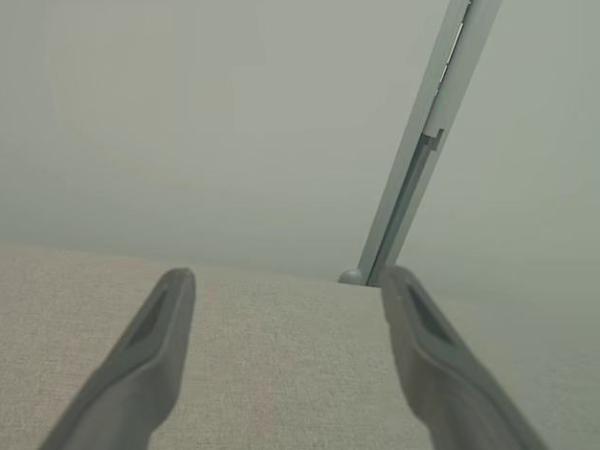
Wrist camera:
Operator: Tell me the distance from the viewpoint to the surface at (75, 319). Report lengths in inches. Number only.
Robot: 13.2
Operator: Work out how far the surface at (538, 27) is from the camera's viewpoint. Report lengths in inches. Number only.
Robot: 27.6
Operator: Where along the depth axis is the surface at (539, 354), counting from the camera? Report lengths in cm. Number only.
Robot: 45.3
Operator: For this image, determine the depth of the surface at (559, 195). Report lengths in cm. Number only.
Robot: 82.9
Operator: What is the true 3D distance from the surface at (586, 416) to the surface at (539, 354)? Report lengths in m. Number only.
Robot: 0.084
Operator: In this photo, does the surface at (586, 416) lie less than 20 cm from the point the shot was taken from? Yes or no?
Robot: No.
